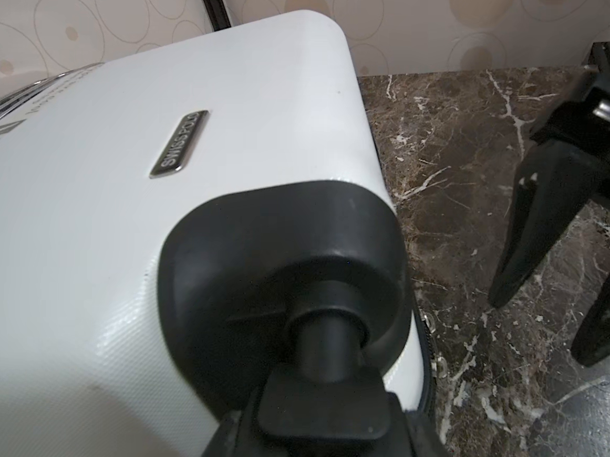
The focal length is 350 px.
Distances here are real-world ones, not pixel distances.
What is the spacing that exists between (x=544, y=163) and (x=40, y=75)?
657mm

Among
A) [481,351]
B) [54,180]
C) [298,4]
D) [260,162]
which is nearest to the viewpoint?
[260,162]

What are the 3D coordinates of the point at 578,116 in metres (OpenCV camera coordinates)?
(0.122, -0.047, 0.151)

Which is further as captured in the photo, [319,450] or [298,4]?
[298,4]

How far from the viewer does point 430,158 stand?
18.75 inches

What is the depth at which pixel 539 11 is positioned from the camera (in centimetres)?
57.3

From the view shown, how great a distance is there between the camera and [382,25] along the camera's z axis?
0.693 meters

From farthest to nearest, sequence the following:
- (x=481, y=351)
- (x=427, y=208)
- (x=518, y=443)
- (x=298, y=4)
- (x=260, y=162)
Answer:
(x=298, y=4) > (x=427, y=208) > (x=481, y=351) > (x=518, y=443) > (x=260, y=162)

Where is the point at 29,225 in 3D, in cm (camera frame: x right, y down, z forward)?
(-10.5, -0.1, 14.2)

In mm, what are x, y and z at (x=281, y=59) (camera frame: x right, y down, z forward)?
(-13, -93, 208)

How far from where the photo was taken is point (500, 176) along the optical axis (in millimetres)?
419

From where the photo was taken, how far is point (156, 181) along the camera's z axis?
142 millimetres

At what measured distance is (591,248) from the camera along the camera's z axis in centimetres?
32.4

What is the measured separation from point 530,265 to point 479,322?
161 mm

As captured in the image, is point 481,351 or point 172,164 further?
point 481,351

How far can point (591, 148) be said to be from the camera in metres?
0.153

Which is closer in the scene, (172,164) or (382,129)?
(172,164)

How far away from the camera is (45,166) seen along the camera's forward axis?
0.589ft

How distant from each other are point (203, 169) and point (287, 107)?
4.9cm

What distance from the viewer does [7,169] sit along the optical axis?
19.0 centimetres

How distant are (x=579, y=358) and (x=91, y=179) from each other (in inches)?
9.41

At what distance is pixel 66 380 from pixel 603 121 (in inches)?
8.22

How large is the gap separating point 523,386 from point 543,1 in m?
0.599
